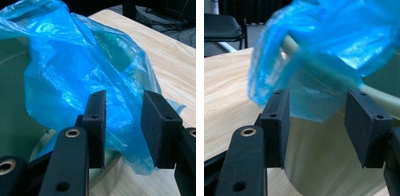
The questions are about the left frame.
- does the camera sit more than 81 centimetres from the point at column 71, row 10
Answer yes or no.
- yes
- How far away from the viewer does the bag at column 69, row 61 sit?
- about 16.6 centimetres
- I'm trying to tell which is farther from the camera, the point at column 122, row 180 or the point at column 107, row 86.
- the point at column 122, row 180
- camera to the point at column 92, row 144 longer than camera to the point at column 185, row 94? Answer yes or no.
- no
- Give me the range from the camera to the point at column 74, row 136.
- about 6.7 centimetres
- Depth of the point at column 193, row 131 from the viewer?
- about 6.8 centimetres
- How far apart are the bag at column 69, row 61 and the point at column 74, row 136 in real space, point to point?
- about 11.1 centimetres
